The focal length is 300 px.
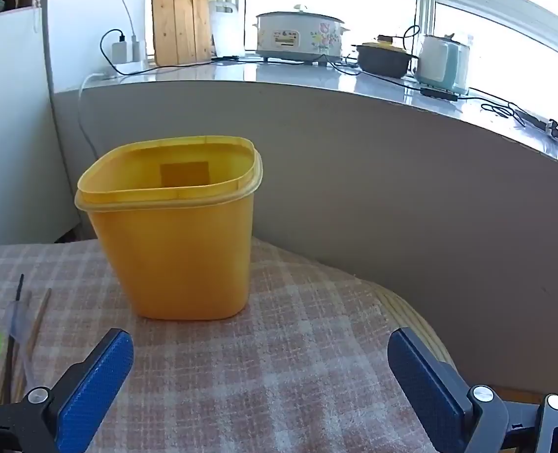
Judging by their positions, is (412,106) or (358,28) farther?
(358,28)

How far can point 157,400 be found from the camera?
19.0cm

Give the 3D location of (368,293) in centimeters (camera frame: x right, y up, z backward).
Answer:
(9.1, -6.7, -29.4)

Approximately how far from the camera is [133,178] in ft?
0.862

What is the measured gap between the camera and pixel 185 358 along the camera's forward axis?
22.6 centimetres

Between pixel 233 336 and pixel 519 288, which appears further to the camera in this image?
pixel 519 288

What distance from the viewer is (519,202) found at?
26.9 centimetres

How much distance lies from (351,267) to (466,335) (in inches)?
8.40

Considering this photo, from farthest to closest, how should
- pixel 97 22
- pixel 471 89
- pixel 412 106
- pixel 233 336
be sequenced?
pixel 471 89
pixel 97 22
pixel 412 106
pixel 233 336

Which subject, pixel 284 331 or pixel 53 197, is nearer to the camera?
pixel 284 331

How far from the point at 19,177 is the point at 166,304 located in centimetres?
47.0

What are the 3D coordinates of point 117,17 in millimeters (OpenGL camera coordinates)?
(-360, 491, -505)

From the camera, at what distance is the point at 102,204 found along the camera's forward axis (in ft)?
0.570

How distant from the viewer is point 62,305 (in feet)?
0.830

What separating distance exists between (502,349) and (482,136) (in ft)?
1.077

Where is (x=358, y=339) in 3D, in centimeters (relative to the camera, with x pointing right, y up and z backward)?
(7.1, -9.8, -24.6)

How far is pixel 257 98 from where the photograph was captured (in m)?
0.331

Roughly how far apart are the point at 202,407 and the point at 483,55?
1.164m

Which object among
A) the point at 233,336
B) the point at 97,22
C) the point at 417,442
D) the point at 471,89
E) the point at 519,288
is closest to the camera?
the point at 417,442

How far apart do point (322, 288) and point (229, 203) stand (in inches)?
5.99

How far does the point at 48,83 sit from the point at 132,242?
508 millimetres

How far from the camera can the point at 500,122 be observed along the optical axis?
0.338 metres

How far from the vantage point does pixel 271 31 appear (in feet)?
2.245
